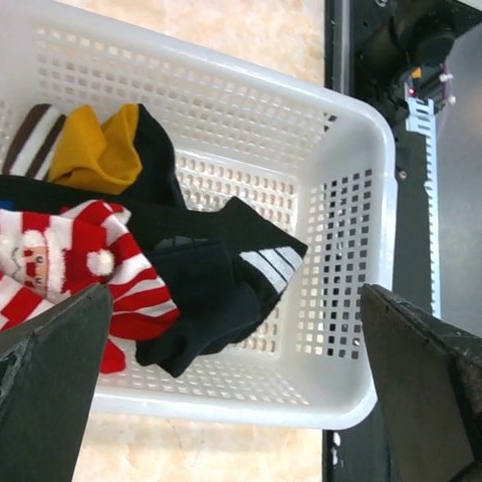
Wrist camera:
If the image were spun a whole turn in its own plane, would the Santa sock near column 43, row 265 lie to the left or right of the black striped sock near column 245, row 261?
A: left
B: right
A: left

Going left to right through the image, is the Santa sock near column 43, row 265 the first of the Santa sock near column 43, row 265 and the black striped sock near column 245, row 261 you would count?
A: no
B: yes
B: yes

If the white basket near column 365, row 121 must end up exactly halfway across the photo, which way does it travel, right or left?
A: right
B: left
B: left

